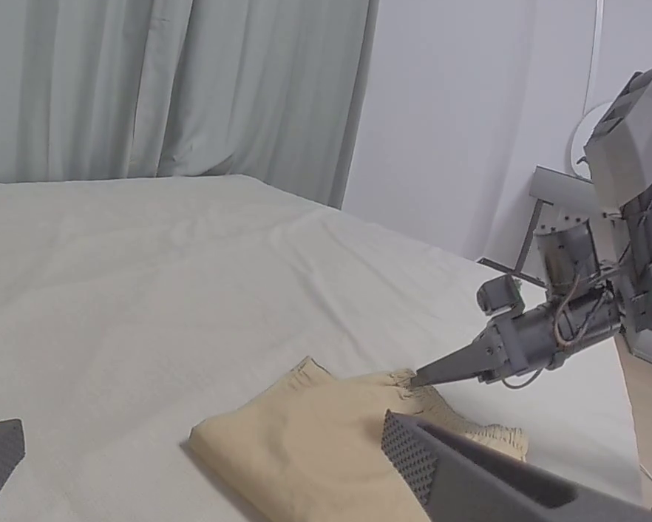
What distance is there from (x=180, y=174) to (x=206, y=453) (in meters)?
1.26

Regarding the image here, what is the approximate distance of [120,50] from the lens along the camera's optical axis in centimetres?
101.2

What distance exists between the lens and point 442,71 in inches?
80.82

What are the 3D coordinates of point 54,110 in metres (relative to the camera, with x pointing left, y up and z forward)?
(0.769, 0.449, 0.878)

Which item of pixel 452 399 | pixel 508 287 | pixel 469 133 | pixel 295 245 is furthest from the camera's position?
pixel 469 133

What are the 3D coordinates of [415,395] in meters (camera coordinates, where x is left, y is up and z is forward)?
(-0.105, -0.147, 0.434)

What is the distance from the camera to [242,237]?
2.841 ft

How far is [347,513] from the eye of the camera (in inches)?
10.28

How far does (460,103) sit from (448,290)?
1.59 m

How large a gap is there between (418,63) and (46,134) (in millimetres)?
1936

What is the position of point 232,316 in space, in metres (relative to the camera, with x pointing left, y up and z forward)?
(0.129, -0.079, 0.536)

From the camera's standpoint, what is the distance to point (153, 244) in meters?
0.70

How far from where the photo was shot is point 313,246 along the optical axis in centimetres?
94.2

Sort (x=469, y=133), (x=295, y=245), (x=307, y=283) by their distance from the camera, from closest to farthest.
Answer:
(x=307, y=283) → (x=295, y=245) → (x=469, y=133)

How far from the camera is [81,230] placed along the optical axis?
2.174 ft

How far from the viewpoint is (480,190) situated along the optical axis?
7.214ft

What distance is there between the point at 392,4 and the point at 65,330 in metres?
2.35

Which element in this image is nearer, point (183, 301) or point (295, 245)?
point (183, 301)

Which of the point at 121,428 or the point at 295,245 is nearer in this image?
the point at 121,428

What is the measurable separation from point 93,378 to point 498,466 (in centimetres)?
37.5

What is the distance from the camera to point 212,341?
1.525ft

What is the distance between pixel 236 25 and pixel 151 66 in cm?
41.5

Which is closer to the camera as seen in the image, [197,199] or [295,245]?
[295,245]
